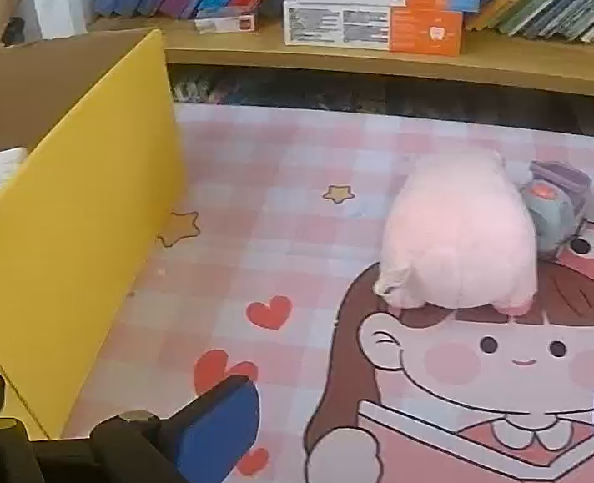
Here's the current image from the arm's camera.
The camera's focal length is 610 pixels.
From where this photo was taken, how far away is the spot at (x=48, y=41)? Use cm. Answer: 37.5
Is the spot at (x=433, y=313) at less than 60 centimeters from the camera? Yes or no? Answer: yes
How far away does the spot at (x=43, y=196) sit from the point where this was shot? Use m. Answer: 0.269
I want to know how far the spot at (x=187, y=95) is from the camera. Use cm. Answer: 58.6
